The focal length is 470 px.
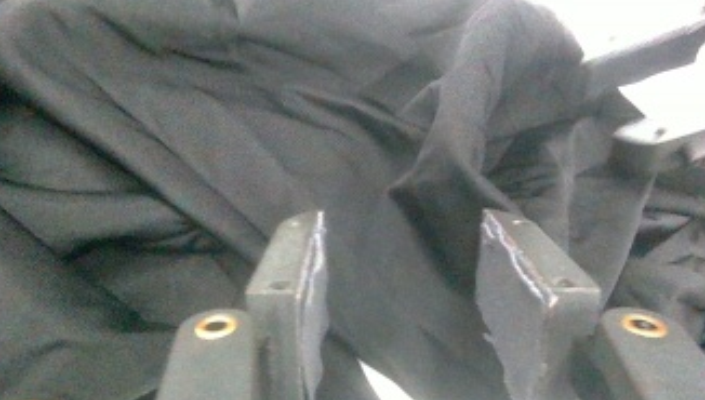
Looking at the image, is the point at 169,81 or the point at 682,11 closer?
the point at 169,81

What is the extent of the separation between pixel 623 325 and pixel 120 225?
0.093 meters

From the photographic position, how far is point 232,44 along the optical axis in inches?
4.95

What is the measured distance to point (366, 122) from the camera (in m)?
0.131

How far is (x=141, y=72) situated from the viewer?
0.115 metres

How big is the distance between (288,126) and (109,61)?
0.045 m

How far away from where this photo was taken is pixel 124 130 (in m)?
0.105

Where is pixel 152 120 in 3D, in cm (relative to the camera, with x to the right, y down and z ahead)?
(-4.6, -1.8, 10.9)

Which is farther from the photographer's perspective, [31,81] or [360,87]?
[360,87]

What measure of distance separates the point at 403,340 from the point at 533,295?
0.145 feet

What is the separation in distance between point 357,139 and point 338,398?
6.7cm

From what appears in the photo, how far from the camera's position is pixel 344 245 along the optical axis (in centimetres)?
11.4

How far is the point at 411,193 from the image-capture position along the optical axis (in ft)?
0.376

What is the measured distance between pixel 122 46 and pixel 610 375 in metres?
0.120

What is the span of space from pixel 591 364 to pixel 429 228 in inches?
2.17

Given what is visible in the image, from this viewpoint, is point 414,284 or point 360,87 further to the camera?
point 360,87

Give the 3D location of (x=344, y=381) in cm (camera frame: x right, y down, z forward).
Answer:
(-0.2, 4.0, 10.1)

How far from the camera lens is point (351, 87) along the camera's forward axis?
0.452ft

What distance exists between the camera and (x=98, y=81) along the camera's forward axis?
108mm

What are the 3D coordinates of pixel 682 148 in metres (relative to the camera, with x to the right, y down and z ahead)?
(0.102, -0.016, 0.144)

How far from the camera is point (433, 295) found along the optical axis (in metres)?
0.112
